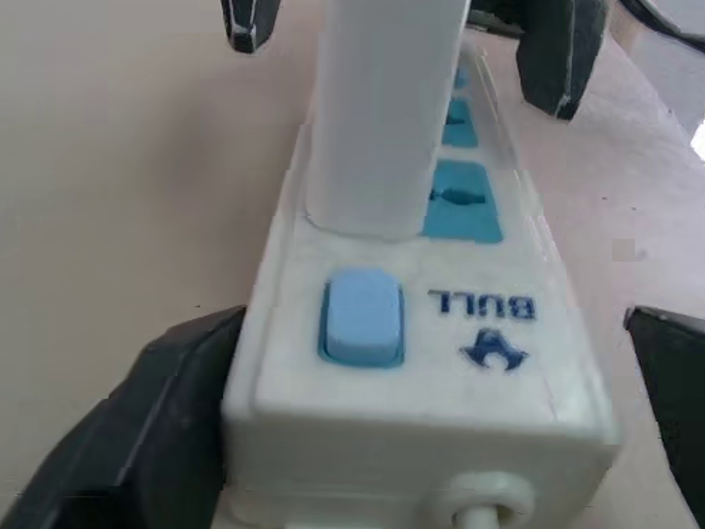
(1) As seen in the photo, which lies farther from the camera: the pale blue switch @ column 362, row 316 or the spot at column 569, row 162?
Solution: the spot at column 569, row 162
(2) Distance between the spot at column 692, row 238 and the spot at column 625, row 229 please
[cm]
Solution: about 2.2 centimeters
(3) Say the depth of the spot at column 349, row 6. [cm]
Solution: about 8.5 centimeters
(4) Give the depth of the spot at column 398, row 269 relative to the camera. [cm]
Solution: about 10.1 centimeters
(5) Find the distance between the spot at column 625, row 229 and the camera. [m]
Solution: about 0.184 meters
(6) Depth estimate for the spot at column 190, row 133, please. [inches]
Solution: about 7.9 inches
